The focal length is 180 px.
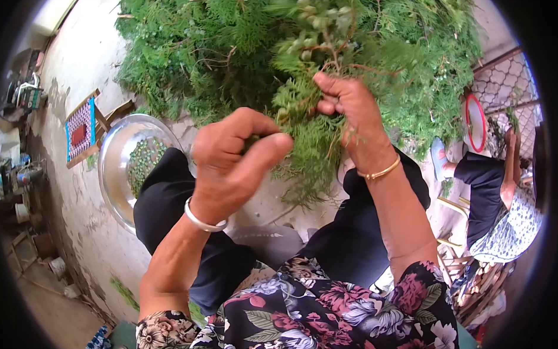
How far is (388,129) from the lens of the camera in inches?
26.56

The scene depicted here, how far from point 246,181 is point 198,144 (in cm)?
4.7

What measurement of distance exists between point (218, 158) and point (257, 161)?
3.1 cm

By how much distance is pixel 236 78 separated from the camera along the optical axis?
1.641 feet

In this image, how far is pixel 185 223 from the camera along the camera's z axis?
6.90 inches

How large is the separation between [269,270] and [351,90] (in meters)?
0.346

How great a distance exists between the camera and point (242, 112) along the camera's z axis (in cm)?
14.1

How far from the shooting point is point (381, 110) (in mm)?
612

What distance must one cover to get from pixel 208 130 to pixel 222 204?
0.211 feet

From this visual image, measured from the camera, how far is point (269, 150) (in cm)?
14.7

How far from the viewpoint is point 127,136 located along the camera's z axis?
21.53 inches

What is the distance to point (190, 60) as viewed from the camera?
0.474m

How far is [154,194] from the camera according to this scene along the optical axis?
0.784 ft

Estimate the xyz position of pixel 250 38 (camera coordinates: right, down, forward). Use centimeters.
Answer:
(-6.2, -31.7, 33.3)

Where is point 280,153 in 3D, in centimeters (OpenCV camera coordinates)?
(0.2, -1.7, 15.0)

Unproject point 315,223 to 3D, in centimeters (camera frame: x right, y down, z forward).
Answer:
(14.6, 19.7, 70.9)

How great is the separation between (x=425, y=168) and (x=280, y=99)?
902 millimetres
